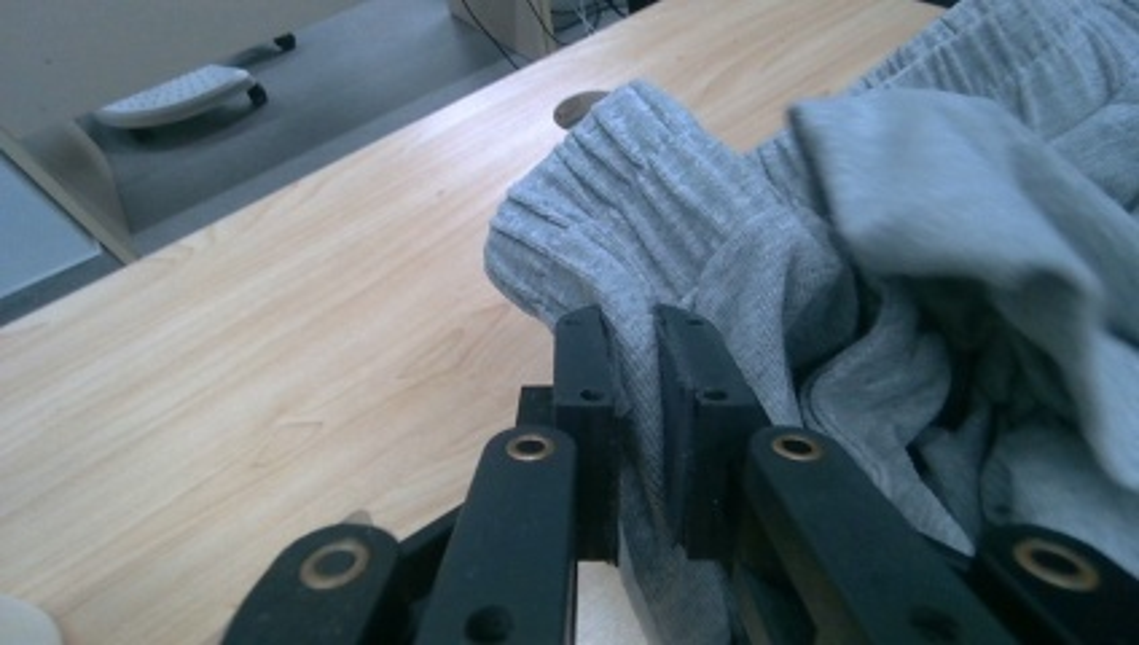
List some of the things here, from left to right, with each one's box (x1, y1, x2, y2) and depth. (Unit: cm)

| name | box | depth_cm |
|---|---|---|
| white object | [0, 156, 99, 298] | 117.5 |
| white object | [94, 64, 266, 129] | 158.4 |

